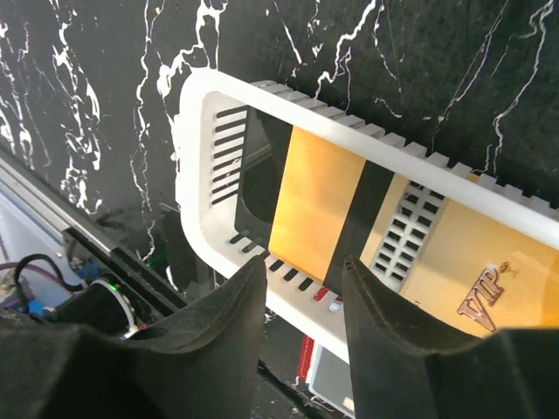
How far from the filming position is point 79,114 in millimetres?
310

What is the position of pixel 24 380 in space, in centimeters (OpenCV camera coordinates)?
(-2.1, 1.4, 3.2)

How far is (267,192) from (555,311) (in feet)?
0.44

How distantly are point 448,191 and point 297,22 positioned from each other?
0.10 m

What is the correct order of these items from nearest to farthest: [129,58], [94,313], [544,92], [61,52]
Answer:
[544,92], [129,58], [61,52], [94,313]

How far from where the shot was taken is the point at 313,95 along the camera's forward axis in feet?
0.57

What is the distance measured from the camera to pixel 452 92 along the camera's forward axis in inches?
5.44

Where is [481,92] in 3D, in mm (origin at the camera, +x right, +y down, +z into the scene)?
(74, -43, 132)

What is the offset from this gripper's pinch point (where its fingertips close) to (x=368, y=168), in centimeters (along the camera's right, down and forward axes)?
(2.7, -3.7, 0.5)

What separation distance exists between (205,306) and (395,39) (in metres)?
0.12

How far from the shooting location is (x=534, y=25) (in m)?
0.12

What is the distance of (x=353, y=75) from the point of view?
0.523ft

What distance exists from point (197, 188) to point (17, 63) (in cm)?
25.5

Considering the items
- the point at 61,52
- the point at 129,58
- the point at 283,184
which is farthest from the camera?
the point at 61,52

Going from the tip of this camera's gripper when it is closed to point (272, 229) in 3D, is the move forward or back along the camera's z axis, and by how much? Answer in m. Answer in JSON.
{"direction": "forward", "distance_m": 0.052}

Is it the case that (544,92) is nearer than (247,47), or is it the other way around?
(544,92)

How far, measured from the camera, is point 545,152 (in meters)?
0.13

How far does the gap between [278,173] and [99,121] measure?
0.18 meters

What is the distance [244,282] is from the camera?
11.1 centimetres

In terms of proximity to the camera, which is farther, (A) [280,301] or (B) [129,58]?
(B) [129,58]

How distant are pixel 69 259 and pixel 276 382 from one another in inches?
11.33

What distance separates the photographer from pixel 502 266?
0.425ft

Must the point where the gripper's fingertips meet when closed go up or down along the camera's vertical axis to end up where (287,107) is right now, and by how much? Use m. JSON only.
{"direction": "up", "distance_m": 0.057}

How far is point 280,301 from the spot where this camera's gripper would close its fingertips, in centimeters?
5.2

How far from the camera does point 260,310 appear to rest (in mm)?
135

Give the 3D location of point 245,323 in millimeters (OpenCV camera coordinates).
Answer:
(-9, 31, 105)

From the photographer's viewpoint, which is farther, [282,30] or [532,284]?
[282,30]
